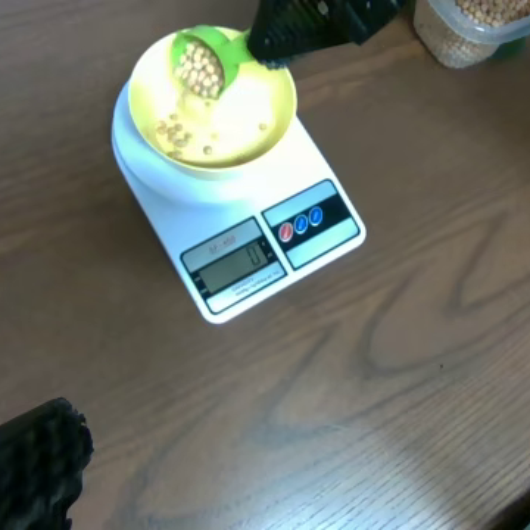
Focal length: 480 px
**Horizontal alignment with the pale yellow bowl seen at (236, 124) requires moving which way, left or right?**
left

**Gripper needs to go left or right to reach the white scale seen at (252, 228)?**
left

**How much does the wrist need to advance for the fingertips to be even with the white scale seen at (252, 228)? Round it.**
0.29 m

**Robot self-check: advance 0.16 m in gripper direction; still short of the pale yellow bowl seen at (236, 124)? Write 1 for yes and 0 for no.**
1

